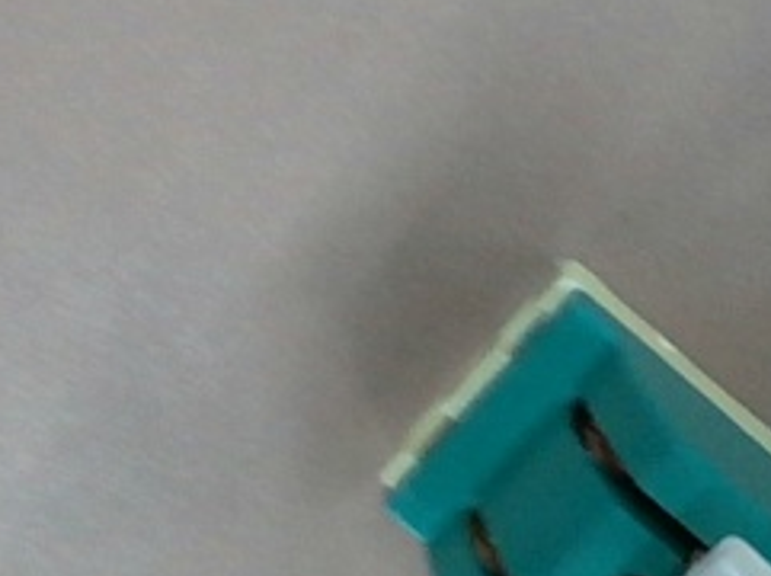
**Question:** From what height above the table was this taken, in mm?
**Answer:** 195

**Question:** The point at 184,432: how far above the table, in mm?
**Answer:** 0

